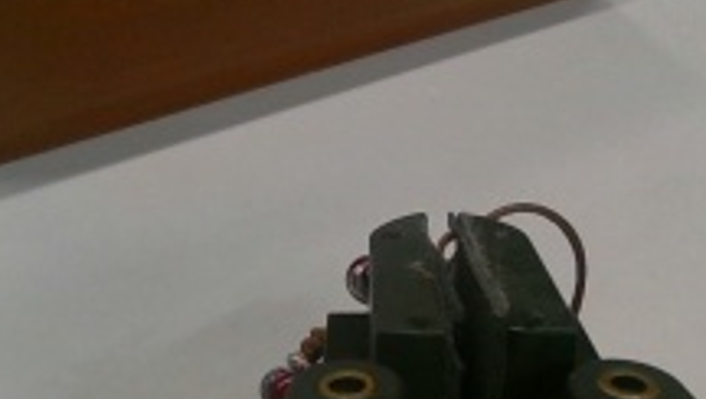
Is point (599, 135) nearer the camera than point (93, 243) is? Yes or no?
No.

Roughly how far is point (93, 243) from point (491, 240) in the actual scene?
11.6 centimeters.

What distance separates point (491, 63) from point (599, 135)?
4.8 centimeters.

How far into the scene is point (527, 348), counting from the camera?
7.7 centimeters.

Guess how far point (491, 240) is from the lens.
9.8 centimeters.

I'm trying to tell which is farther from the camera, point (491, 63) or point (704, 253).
Point (491, 63).

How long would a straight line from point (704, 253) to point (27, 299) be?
18.7 centimeters.

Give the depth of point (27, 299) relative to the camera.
16.4 centimeters.

